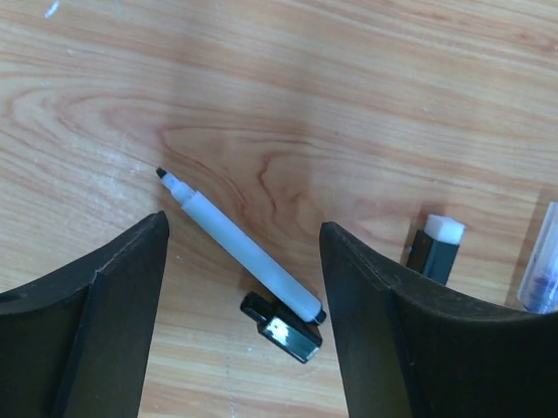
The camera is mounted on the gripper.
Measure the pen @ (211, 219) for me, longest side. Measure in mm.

86mm

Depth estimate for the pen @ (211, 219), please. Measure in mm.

148mm

